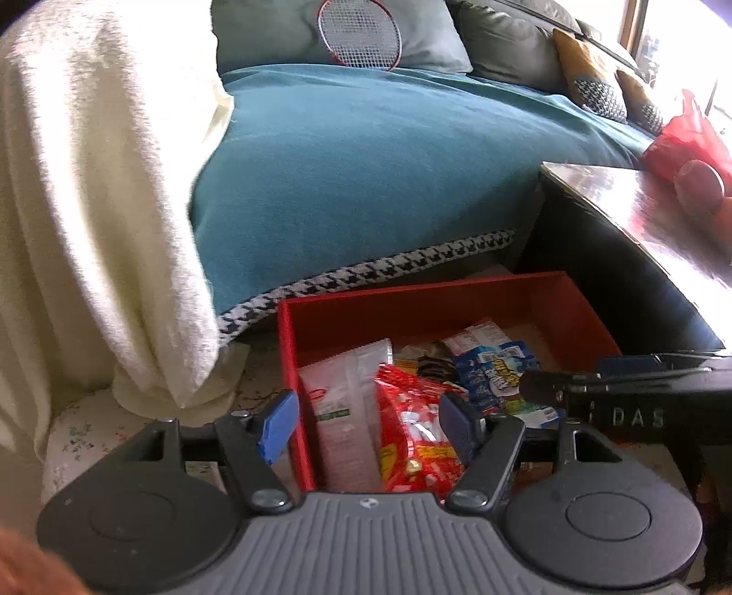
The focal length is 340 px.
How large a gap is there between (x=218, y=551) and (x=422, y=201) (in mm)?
298

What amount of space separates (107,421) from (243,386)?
13.3 cm

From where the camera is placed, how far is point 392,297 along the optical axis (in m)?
0.280

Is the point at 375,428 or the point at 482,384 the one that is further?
the point at 482,384

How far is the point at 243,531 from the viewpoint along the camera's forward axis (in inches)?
1.99

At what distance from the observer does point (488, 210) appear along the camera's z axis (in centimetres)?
33.5

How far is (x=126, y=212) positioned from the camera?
158 millimetres

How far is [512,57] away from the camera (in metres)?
0.788

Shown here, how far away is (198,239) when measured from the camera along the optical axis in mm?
217

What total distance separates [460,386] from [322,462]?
0.410 feet

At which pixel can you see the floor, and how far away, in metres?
(92, 430), 0.213 metres

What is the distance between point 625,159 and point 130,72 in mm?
733

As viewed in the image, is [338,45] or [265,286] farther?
[338,45]

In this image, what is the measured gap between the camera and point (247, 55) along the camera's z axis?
507 millimetres

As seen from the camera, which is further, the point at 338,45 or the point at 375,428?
the point at 338,45

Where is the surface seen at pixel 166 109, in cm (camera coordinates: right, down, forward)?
(-11.8, -12.3, 14.7)

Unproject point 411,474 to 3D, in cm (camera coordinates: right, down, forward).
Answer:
(2.5, 9.0, 18.3)

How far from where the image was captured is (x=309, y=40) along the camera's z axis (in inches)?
21.04
